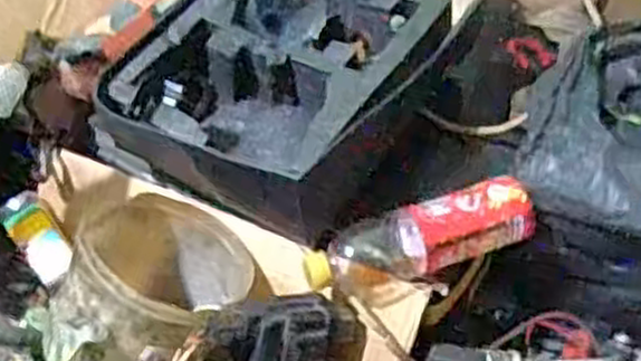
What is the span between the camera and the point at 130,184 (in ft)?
2.655

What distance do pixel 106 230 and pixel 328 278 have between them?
200 millimetres

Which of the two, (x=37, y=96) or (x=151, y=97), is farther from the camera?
(x=37, y=96)

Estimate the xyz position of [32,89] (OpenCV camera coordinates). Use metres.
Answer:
(-0.282, -0.089, 0.840)

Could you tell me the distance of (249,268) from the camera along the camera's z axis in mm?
763

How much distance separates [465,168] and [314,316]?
229 mm

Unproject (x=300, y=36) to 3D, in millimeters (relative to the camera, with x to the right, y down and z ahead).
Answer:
(-19, -137, 824)

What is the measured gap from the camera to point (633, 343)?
78.8cm

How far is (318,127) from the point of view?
0.705m

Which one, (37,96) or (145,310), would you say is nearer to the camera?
(145,310)

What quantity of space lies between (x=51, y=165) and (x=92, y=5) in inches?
7.75

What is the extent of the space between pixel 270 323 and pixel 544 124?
28.4 centimetres

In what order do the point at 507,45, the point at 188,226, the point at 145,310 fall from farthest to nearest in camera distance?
the point at 507,45
the point at 188,226
the point at 145,310

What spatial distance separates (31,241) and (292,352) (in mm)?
312

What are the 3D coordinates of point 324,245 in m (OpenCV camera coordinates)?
(0.003, 0.052, 0.698)

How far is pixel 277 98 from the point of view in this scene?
0.831 metres

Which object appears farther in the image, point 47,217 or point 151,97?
point 47,217

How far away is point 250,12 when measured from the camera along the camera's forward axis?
0.801 metres

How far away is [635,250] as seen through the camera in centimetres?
75.2

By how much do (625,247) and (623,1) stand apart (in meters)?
0.295

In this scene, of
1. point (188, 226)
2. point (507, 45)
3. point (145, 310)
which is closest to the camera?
point (145, 310)

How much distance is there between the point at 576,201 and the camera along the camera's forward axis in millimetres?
705

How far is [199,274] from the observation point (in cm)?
79.0
